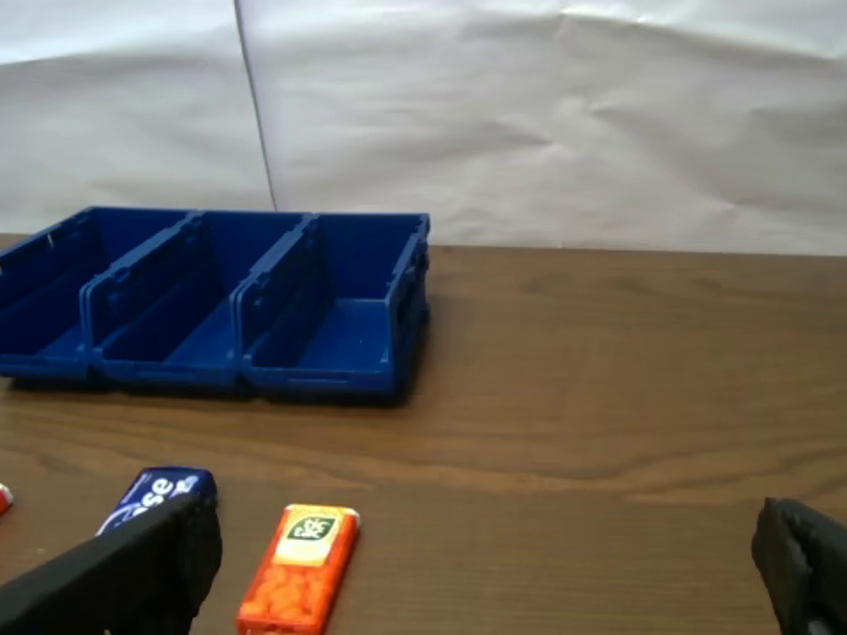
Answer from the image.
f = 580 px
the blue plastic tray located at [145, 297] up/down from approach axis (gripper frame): 0.101 meters down
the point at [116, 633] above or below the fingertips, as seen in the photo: below
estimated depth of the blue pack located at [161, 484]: 0.297 meters
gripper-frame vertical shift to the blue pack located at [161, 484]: 0.141 meters down
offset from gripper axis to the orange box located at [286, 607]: 0.090 meters to the left / 0.150 meters down
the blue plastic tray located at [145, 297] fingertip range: 0.392 meters
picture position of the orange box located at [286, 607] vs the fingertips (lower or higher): lower
